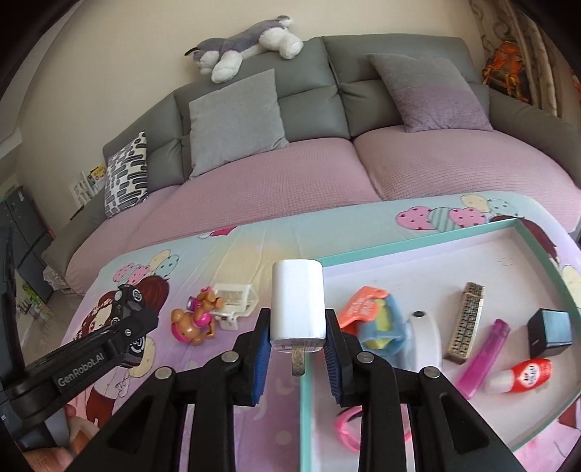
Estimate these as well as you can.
Prompt: Which one is closer up, the point at [272, 189] or the point at [166, 121]? Reply in plain English.
Response: I'd say the point at [272, 189].

Prompt: Camera-to-point at [277, 91] range (metres)? No need to be exact. Reply in plain English.
Response: I'd estimate 0.75 m.

Prompt: Depth reading at the point at [192, 248] (metres)? No need to be exact. Reply in plain English.
Response: The depth is 0.39 m.

Prompt: Quick one: depth of the point at [370, 127] (metres)? No need to be exact. Reply in plain English.
Response: That's 0.73 m.

Prompt: Could you figure out which of the point at [305, 66] and the point at [433, 269] is farther away? Reply in plain English.
Response: The point at [305, 66], by depth.

